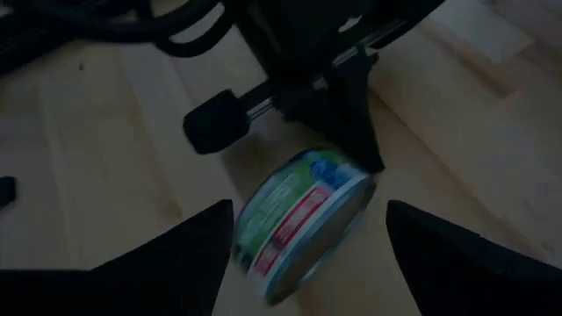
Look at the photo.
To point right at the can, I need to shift 0.2 cm left and 1.1 cm down.
